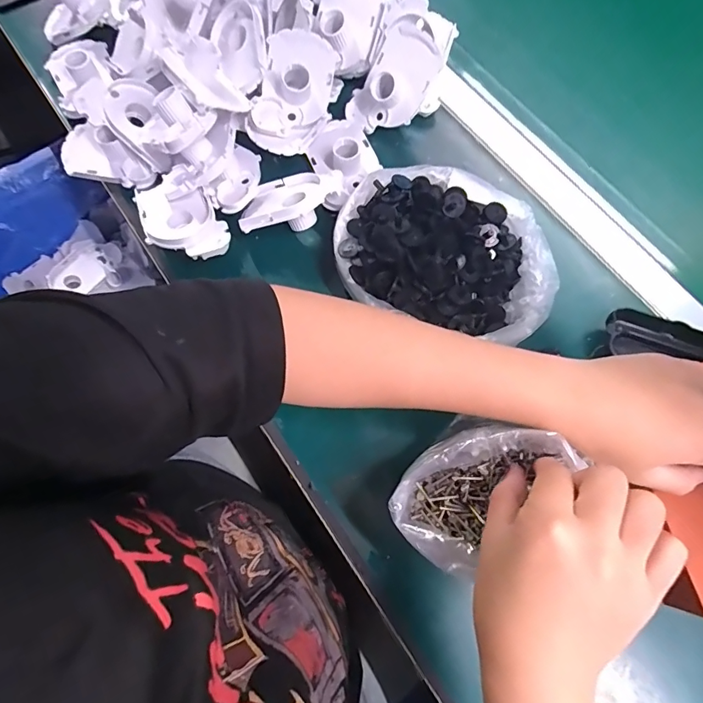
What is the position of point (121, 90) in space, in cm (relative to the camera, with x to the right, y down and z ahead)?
(-22.2, -25.1, 42.2)

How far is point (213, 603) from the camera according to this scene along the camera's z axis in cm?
21.6

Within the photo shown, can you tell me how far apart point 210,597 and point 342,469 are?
0.524 ft

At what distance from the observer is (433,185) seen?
0.399m

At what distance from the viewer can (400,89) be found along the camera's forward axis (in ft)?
1.413

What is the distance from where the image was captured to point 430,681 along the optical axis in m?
0.322

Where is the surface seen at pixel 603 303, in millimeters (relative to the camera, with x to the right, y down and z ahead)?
(231, -44, 400)

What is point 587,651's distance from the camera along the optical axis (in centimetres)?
19.9

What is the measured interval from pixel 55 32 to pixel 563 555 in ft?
2.257

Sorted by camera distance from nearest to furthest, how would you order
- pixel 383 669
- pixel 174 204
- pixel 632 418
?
pixel 632 418 → pixel 174 204 → pixel 383 669

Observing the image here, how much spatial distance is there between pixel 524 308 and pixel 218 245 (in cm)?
27.8

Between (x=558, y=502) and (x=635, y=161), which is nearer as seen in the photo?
(x=558, y=502)

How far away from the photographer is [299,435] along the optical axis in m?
0.371

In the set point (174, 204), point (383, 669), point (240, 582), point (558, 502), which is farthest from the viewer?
point (383, 669)

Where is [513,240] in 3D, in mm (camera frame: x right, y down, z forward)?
(143, -98, 386)

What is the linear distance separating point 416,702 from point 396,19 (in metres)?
0.728

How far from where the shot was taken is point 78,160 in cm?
44.0

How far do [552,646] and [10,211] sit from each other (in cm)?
81.4

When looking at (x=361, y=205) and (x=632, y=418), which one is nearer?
(x=632, y=418)

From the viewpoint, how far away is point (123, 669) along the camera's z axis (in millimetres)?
173

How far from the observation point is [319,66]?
41.4 cm

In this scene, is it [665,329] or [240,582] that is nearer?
[240,582]

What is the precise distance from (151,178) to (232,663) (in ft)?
1.358
